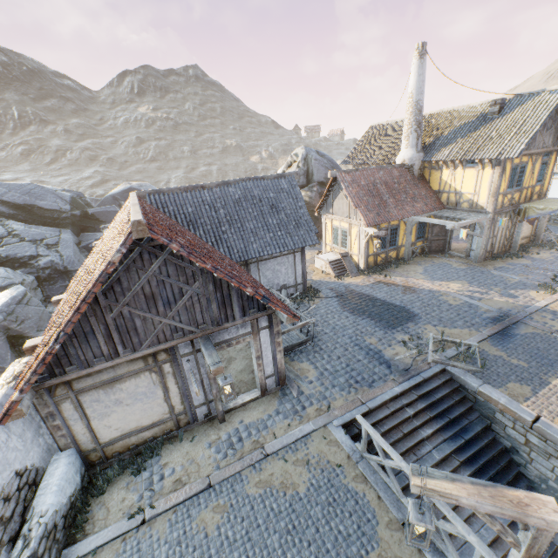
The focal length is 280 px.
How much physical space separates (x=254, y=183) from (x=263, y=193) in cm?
66

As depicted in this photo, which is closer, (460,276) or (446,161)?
(460,276)

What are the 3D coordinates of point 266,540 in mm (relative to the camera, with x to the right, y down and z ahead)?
(-248, 5132, 5465)

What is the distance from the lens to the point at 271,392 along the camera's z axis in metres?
8.88

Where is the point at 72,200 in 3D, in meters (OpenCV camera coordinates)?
(-16.80, -6.36, 22.73)

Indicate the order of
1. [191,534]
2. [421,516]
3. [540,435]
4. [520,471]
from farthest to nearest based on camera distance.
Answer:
1. [520,471]
2. [540,435]
3. [191,534]
4. [421,516]

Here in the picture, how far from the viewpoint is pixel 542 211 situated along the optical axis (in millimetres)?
15703

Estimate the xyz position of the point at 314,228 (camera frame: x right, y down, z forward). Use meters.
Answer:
(1.71, -2.42, 13.49)

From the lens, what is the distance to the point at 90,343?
5793mm

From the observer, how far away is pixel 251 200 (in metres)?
13.0

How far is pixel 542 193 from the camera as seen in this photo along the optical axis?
17531mm

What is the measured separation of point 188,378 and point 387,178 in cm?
1635

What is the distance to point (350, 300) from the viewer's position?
45.9ft

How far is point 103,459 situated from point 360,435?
6704 millimetres

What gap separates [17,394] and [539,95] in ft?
78.0

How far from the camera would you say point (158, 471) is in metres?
6.91

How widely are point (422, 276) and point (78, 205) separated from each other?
87.9 feet

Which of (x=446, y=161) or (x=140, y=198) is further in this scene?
(x=446, y=161)

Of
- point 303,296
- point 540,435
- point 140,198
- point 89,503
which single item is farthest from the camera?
point 303,296

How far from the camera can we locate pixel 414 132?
17.6 m

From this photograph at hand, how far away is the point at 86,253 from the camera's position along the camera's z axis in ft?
68.7

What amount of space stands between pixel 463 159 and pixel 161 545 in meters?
20.3

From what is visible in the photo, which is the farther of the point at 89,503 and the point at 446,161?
the point at 446,161
